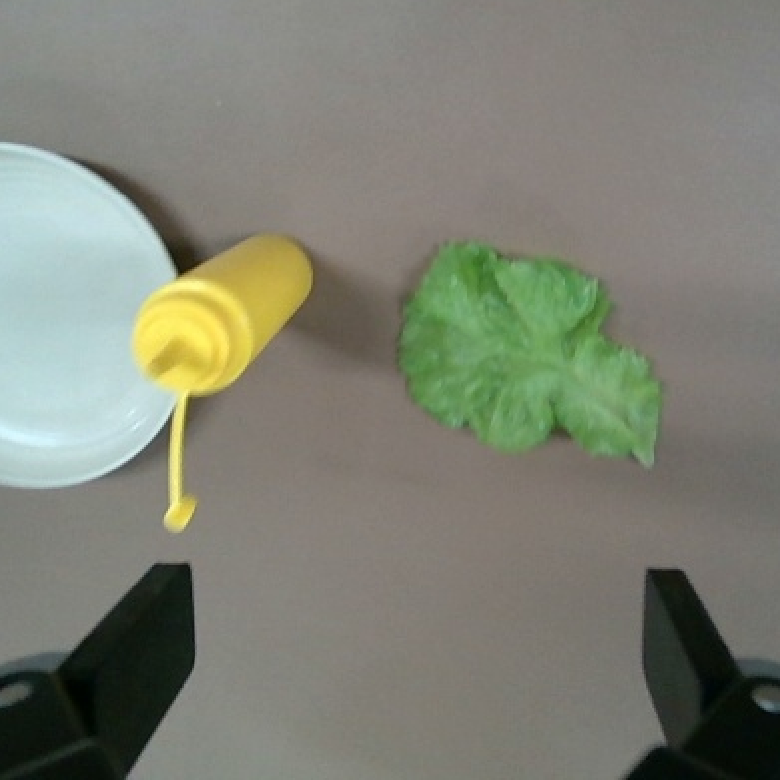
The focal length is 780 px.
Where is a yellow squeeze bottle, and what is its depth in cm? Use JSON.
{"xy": [202, 326], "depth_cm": 29.3}
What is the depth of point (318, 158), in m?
0.426
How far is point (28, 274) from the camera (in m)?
0.442
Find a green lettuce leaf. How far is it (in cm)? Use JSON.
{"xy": [507, 360], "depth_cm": 43.6}
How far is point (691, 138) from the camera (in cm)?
41.6
